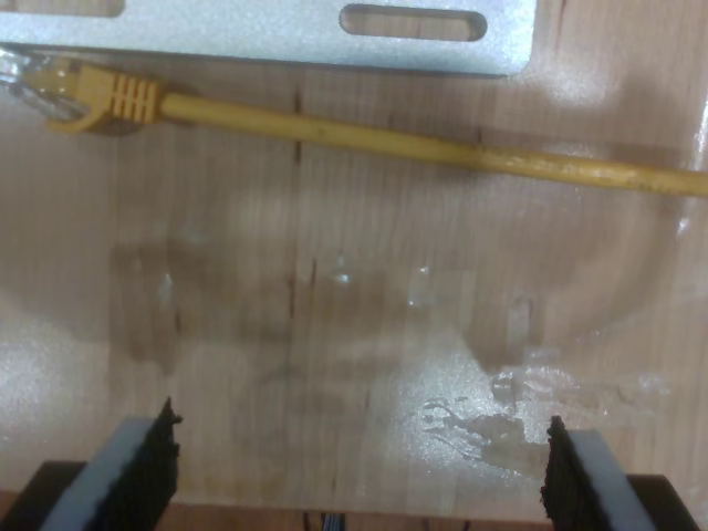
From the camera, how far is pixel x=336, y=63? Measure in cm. 15
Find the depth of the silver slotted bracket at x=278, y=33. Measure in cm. 15
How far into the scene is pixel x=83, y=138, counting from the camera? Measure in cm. 16
